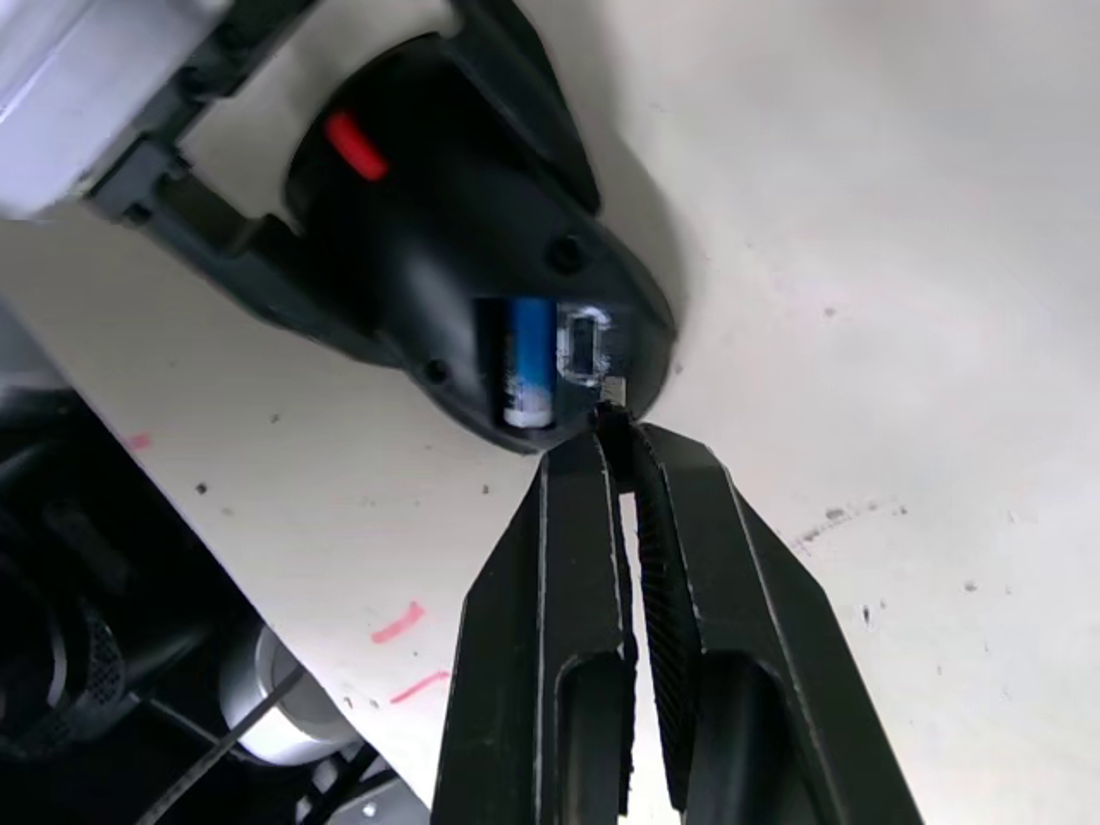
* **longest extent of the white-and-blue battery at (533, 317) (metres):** 0.031
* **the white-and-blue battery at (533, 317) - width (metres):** 0.011
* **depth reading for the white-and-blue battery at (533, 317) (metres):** 0.155
